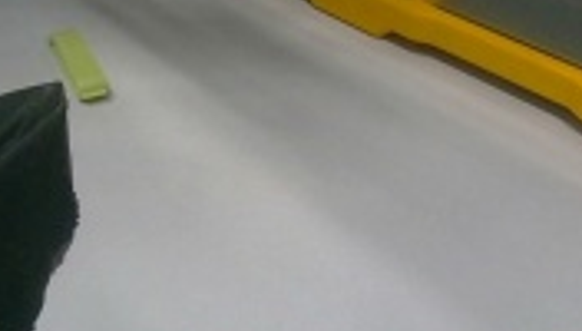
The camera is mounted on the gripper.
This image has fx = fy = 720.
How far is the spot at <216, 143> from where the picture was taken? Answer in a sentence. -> The camera is 30cm from the spot at <216, 143>.
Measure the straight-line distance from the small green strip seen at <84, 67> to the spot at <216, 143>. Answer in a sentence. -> That's roughly 8cm.
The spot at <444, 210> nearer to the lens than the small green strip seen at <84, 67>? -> Yes
